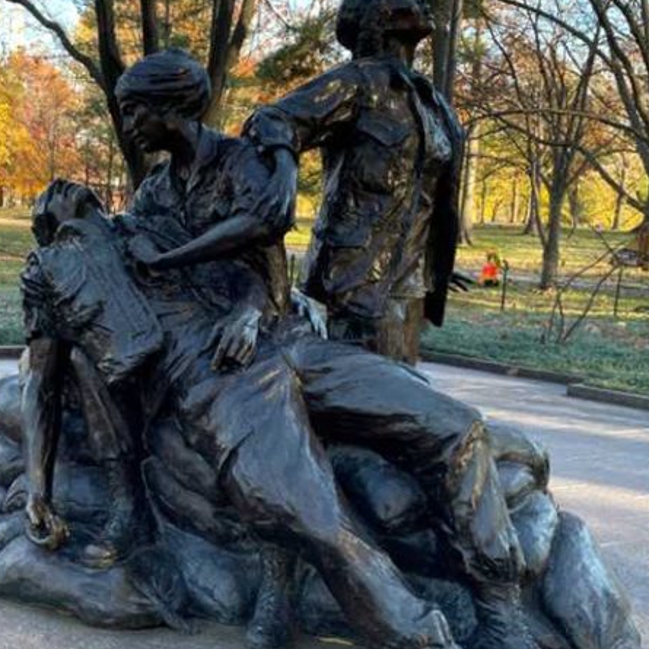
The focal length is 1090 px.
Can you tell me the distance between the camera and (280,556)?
11.1 ft

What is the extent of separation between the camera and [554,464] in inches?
313

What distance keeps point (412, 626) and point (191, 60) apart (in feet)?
6.59

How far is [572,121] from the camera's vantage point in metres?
27.1

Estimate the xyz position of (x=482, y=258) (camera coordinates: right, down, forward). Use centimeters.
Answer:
(501, -208, 3490)

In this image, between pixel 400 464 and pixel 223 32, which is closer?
pixel 400 464

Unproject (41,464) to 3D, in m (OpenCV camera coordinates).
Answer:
(-0.96, 0.47, 3.63)

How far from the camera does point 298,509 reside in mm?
3089

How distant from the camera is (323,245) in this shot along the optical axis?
457 centimetres

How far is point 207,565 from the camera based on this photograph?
142 inches

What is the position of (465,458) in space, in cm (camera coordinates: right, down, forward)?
(43, 41, 329)

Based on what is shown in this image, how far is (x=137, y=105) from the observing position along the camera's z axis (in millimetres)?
3693

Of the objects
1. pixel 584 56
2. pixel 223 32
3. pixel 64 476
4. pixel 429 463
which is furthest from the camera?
pixel 584 56

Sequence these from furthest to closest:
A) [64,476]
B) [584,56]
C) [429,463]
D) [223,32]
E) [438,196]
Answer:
[584,56], [223,32], [438,196], [64,476], [429,463]

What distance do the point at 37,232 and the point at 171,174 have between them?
53cm

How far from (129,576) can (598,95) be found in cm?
2629

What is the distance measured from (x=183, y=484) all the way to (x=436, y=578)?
0.94 metres

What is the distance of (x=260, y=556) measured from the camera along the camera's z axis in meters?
3.54

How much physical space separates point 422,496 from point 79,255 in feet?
4.62

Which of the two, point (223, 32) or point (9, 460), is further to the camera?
point (223, 32)

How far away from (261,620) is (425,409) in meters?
0.83

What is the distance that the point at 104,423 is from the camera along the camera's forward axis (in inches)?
147

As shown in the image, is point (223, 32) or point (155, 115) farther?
point (223, 32)
